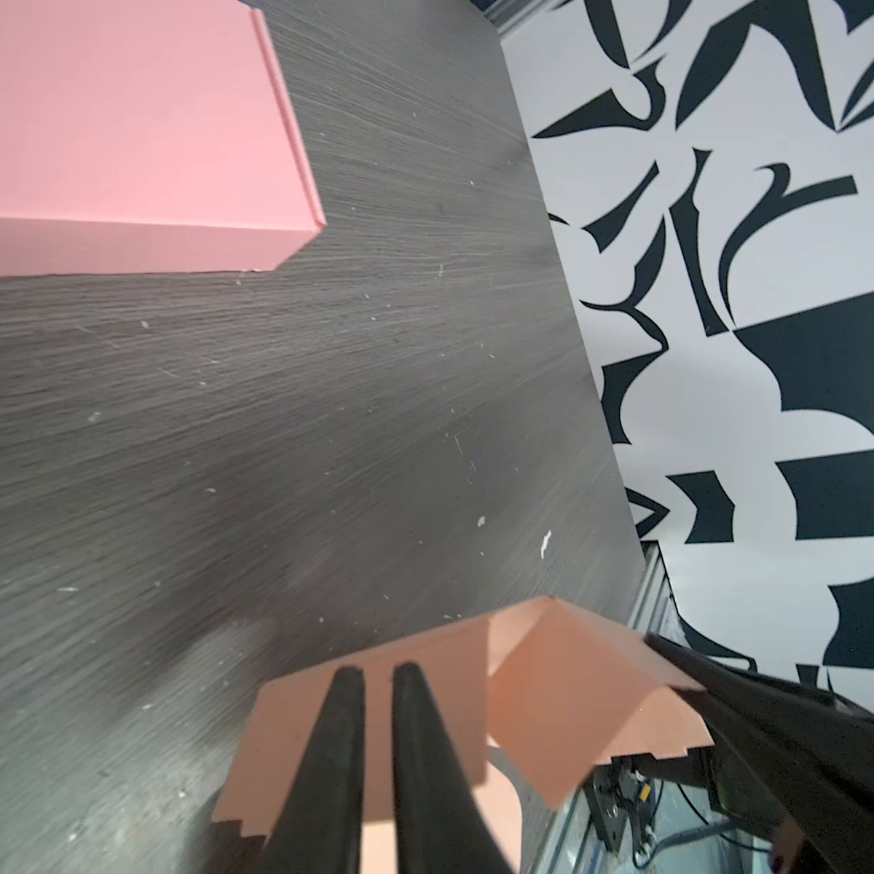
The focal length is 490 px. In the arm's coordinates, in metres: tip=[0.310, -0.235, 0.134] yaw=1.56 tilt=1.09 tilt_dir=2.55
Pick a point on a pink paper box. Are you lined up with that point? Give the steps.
Pink paper box: at (78, 135)
Where the gripper would land if lowered straight down: (115, 666)
Gap right in the picture ≈ -0.058 m
Gap up in the picture ≈ 0.147 m
Picture right, in the arm's axes = (cos(yaw), sin(yaw)) = (cos(1.56), sin(1.56)) = (0.011, 1.000)
Picture up, in the arm's axes = (-sin(yaw), cos(yaw)) = (-1.000, 0.011)
Move = gap right * picture right + gap up * picture up = -0.058 * (0.011, 1.000) + 0.147 * (-1.000, 0.011) = (-0.148, -0.056) m
Target = tip + move = (0.310, -0.235) + (-0.148, -0.056) = (0.162, -0.291) m
Length of the move = sqrt((-0.148)^2 + (-0.056)^2) = 0.158 m
Lined up (within 0.02 m)? 0.158 >= 0.02, so no
